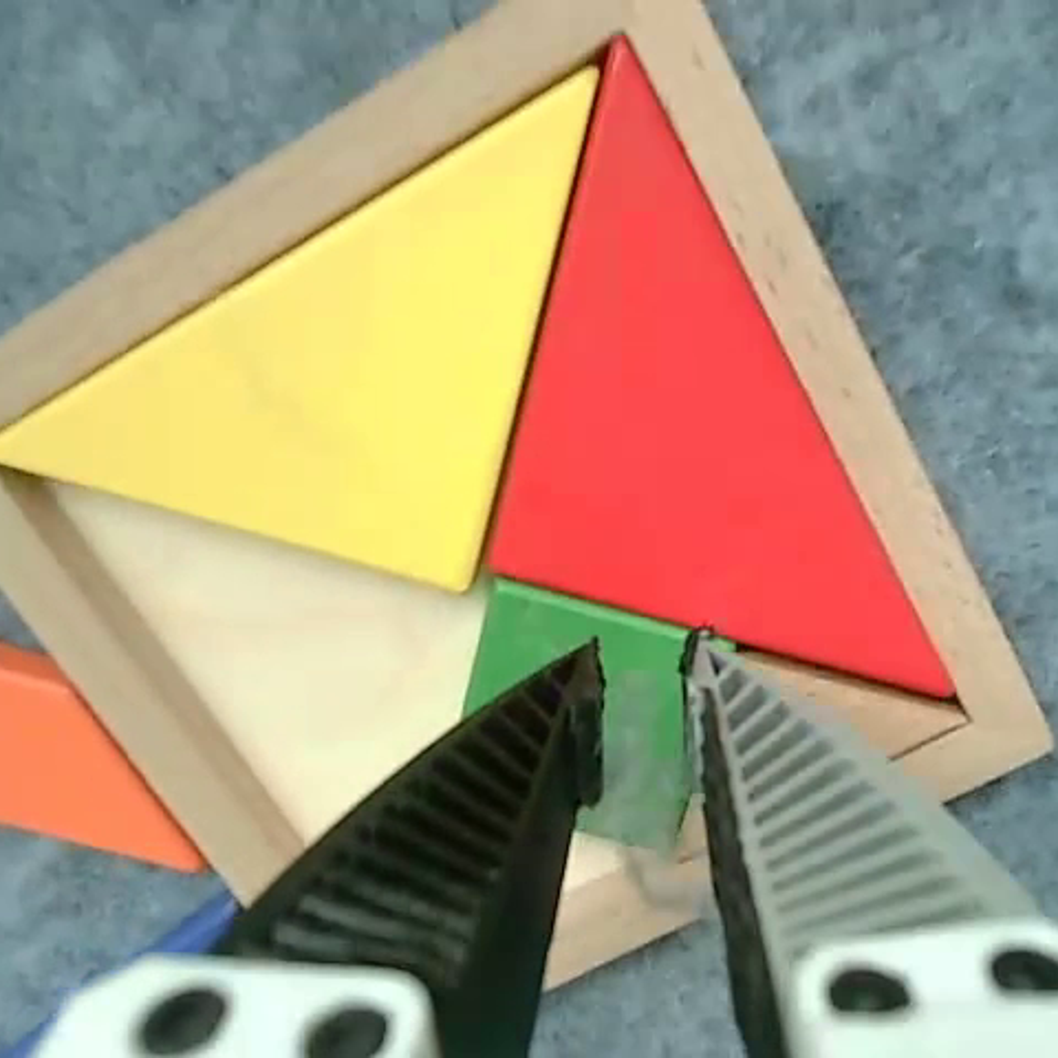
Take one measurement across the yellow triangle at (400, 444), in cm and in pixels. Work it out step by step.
Actual span ≈ 4.7 cm
Endpoints: (284, 256), (477, 567)
Span in the image = √((477 - 284)² + (567 - 256)²) = 366 px
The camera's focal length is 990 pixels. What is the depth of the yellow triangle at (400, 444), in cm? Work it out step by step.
Distance from the camera = focal length · actual span / span in the image = 990 · 4.7 / 366 = 12.7 cm
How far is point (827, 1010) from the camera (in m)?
0.07
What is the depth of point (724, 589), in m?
0.14
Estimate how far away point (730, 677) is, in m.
0.12
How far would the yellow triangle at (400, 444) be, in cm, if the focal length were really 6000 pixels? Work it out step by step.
Distance from the camera = focal length · actual span / span in the image = 6000 · 4.7 / 366 = 77.0 cm
